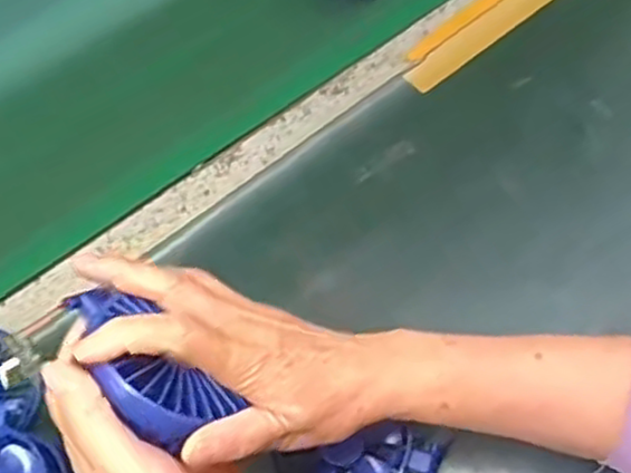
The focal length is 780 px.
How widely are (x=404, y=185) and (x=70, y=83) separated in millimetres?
312

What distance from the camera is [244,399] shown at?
398 millimetres

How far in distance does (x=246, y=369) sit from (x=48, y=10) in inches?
25.39

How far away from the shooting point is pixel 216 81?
2.296 feet

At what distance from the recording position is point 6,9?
878 millimetres

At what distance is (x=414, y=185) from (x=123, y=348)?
0.961 feet

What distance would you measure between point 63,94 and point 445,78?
332 mm

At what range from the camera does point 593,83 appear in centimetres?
59.7

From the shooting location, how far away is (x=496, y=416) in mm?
424

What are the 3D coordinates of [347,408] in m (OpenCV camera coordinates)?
(0.017, 0.090, 0.406)

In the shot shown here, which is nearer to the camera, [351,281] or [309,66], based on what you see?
[351,281]

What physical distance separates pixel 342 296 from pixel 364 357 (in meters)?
0.171

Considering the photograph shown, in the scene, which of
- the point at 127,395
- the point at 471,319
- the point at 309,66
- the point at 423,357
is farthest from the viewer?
the point at 309,66

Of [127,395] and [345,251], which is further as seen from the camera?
[345,251]

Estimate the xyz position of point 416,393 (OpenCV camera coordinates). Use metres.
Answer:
(0.055, 0.085, 0.417)

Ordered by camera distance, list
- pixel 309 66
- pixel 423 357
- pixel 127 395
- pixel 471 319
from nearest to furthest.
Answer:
pixel 127 395 → pixel 423 357 → pixel 471 319 → pixel 309 66

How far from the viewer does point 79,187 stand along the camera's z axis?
2.382ft

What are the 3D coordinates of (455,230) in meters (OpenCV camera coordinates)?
(0.107, -0.005, 0.587)

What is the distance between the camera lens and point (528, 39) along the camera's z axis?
1.998 ft

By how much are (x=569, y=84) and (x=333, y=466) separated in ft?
1.131

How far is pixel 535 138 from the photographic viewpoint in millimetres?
596

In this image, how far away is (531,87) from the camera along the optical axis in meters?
0.606

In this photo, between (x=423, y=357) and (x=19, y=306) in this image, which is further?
(x=19, y=306)
